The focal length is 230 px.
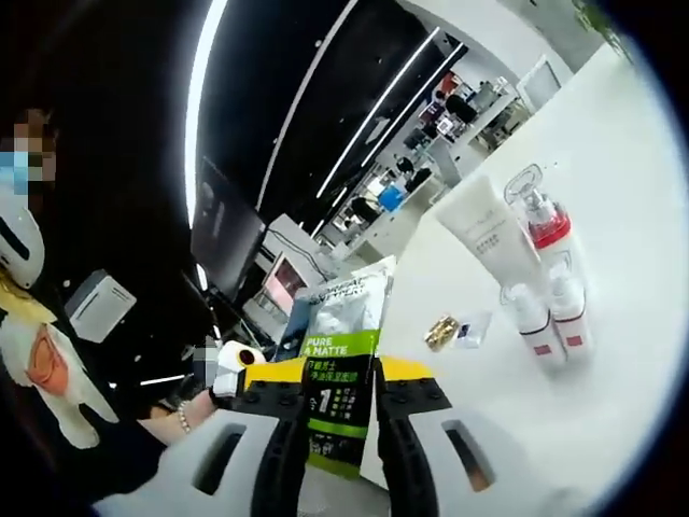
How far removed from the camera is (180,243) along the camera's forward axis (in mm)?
2670

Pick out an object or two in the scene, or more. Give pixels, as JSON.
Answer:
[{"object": "flat green-and-black skincare sachet", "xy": [342, 371]}, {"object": "white tabletop", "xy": [602, 357]}, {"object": "bead bracelet", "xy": [183, 416]}, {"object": "red collar", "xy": [551, 233]}]

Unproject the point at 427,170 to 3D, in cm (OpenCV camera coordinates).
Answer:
(99.5, -102.4, 235.9)

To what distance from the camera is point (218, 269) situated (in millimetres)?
939

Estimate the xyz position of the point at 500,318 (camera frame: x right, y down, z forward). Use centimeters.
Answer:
(22.4, 8.3, 25.8)

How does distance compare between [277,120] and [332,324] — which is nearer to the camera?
[332,324]

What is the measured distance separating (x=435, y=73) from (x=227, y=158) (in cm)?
493.8

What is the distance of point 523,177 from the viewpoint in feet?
0.41

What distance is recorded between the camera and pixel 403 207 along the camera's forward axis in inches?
104.93

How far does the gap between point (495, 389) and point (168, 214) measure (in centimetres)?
309.0

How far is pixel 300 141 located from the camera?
351.2 centimetres

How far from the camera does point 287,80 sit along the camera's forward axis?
6.858ft

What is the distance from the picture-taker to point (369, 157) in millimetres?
5323

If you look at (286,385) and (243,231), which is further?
(243,231)

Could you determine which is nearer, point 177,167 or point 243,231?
point 243,231

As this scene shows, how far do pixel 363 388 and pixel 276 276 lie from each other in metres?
0.86

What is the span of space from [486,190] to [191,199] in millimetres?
2591

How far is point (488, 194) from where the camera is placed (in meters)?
0.15
